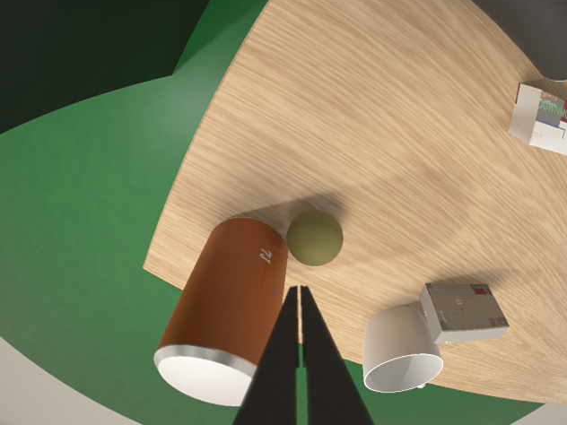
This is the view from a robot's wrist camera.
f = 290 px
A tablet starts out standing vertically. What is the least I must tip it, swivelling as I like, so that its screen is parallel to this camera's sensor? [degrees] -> 59°.
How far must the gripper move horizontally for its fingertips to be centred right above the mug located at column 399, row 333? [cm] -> 19.3 centimetres.
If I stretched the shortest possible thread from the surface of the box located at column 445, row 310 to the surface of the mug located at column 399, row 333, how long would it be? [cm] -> 1.0 centimetres.
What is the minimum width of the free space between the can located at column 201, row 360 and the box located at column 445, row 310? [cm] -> 13.0 centimetres.
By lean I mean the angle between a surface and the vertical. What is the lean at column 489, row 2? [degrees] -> 9°.
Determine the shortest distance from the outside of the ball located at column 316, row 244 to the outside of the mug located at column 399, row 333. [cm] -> 9.9 centimetres.
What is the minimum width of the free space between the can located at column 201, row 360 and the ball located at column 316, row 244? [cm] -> 0.7 centimetres.
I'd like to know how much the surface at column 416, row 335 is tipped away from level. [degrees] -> 86°.
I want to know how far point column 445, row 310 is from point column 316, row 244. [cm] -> 13.6 centimetres.
